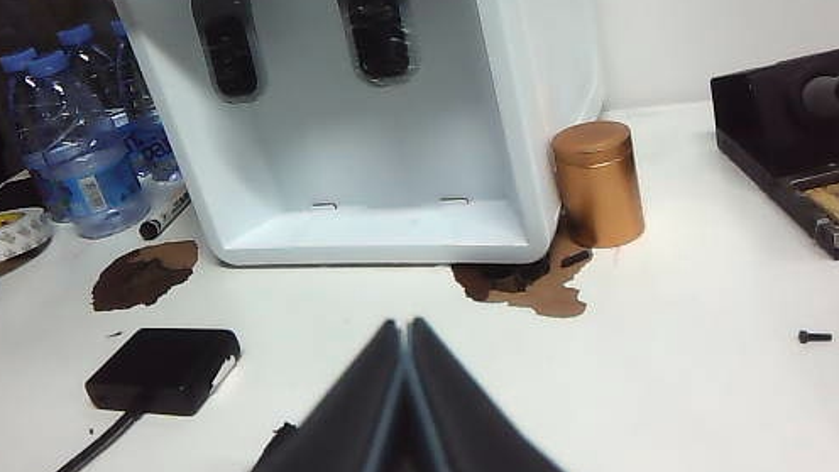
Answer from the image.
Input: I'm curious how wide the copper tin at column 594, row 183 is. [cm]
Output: 4.4 cm
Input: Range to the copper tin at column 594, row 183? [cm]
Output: 44.7 cm
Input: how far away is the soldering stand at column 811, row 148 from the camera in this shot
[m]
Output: 0.454 m
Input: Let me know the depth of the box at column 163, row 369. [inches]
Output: 16.6 in
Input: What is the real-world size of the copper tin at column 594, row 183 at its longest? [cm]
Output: 7.6 cm
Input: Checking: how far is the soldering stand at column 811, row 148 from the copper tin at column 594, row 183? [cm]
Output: 13.0 cm
